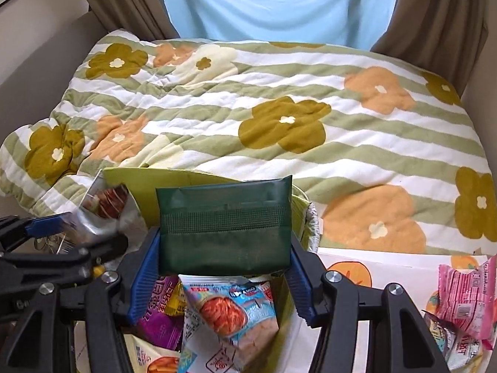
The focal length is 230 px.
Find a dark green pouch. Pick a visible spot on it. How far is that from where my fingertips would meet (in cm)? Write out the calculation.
Where the fingertips would meet: pixel (221, 237), depth ≈ 12.9 cm
Dark green pouch: pixel (217, 230), depth ≈ 10.3 cm
Forward = object depth - fingertip depth = 10.3 - 12.9 = -2.6 cm
Right of the fingertips ≈ -0.2 cm
Down from the fingertips ≈ -1.1 cm
Distance = sqrt(forward^2 + right^2 + down^2) = sqrt((-2.6)^2 + (-0.2)^2 + (-1.1)^2) = 2.8 cm
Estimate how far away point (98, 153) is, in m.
0.712
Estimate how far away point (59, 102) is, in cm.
88.5
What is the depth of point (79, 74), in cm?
84.9
